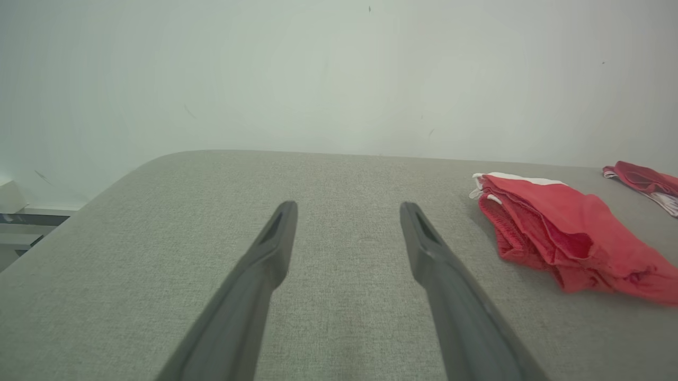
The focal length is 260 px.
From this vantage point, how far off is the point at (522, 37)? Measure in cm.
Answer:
54.2 cm
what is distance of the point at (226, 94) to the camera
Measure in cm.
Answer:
58.3 cm
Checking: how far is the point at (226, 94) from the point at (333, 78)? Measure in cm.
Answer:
24.8 cm
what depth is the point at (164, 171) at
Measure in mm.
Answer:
396 mm
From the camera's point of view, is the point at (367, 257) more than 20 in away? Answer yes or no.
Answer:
No
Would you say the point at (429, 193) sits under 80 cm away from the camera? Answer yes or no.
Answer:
Yes
